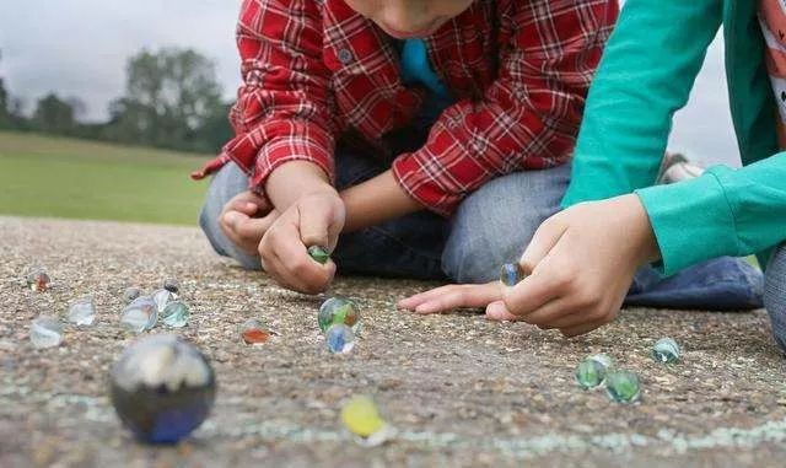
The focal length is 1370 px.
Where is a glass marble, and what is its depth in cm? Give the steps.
Location: (162, 388)
Opposite edges: (161, 335), (162, 442)
Span in the image = √((162 − 161)² + (442 − 335)²) = 107 px
Actual span ≈ 3.6 cm
Distance = focal length × actual span / span in the image = 1370 × 3.6 / 107 = 46.1 cm
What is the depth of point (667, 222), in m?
0.631
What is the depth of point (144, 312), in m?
0.622
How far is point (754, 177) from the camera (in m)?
0.642
